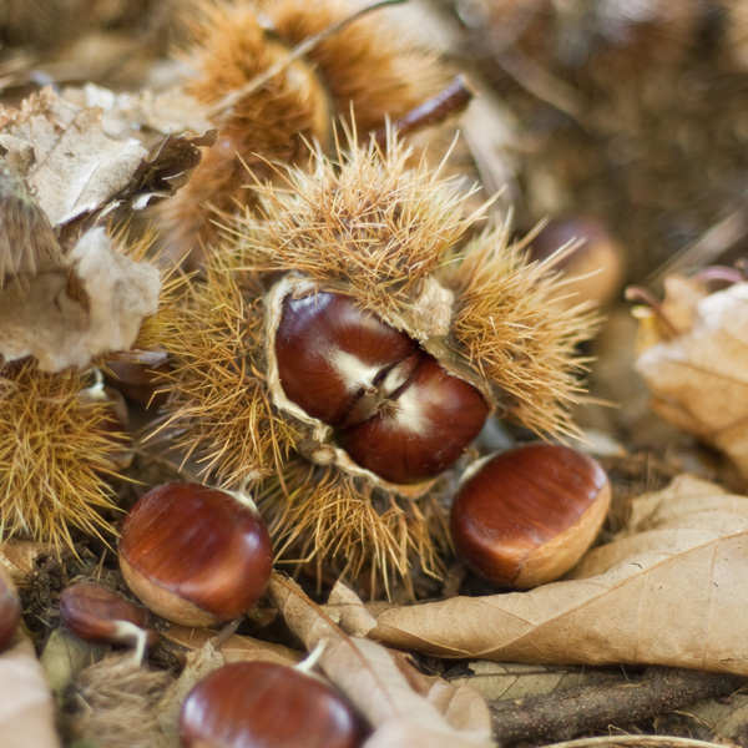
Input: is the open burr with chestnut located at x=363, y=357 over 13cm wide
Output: Nope
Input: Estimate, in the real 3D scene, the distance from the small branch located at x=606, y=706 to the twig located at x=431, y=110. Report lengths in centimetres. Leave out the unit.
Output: 12.4
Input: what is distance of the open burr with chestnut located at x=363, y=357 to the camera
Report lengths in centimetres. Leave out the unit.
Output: 21.2
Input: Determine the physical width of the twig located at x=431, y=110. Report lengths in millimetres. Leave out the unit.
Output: 5
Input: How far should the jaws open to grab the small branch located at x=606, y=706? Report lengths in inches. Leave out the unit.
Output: 0.4
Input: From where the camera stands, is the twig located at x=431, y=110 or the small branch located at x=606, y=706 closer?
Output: small branch
